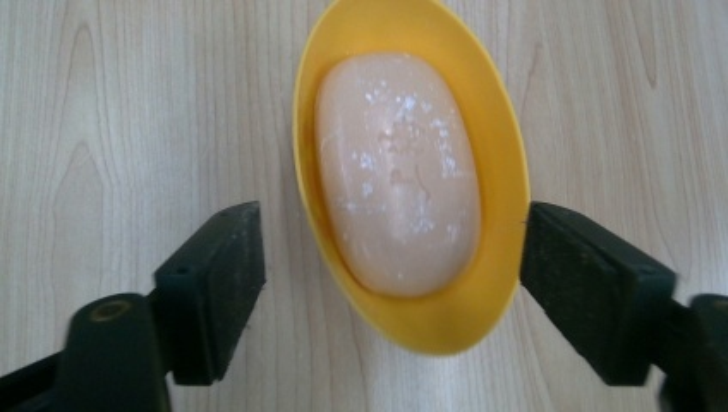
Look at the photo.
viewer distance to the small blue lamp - not in frame
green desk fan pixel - green desk fan not found
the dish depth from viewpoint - 13.9 centimeters
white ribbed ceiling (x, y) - can't see any white ribbed ceiling
